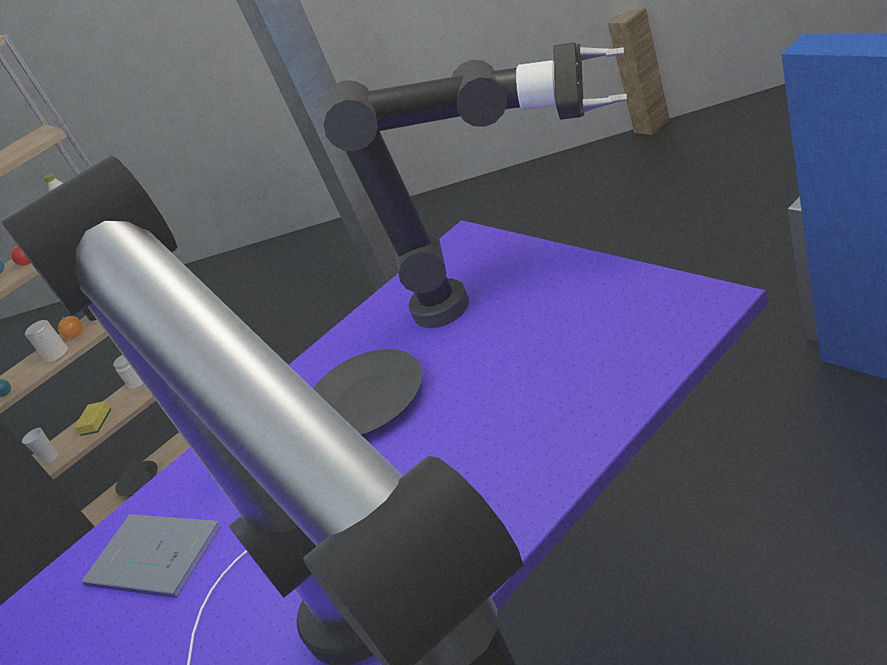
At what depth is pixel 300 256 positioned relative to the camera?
12.821ft

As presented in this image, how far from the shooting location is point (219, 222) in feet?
13.486

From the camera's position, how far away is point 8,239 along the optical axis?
4.207 metres

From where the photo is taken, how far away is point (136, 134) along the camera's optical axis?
3.854 metres

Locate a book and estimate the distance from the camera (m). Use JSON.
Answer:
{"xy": [152, 555], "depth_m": 1.378}

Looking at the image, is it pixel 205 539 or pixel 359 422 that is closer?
pixel 205 539

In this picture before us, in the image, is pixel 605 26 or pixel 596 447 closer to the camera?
pixel 596 447

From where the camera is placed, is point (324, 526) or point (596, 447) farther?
point (596, 447)

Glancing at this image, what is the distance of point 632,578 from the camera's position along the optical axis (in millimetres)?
2070

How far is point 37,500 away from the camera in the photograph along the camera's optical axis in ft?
8.296

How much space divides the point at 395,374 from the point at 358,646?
54.2 centimetres

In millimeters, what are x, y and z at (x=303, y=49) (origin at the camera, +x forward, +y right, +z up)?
(2528, -397, 804)

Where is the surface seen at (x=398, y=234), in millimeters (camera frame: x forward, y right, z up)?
(1516, -77, 167)

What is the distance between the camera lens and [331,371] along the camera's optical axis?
157.7cm

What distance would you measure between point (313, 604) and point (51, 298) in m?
3.808

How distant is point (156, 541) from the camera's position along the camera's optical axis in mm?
1400

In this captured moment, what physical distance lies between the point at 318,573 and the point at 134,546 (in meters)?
0.928

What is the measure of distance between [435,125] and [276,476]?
10.754 ft
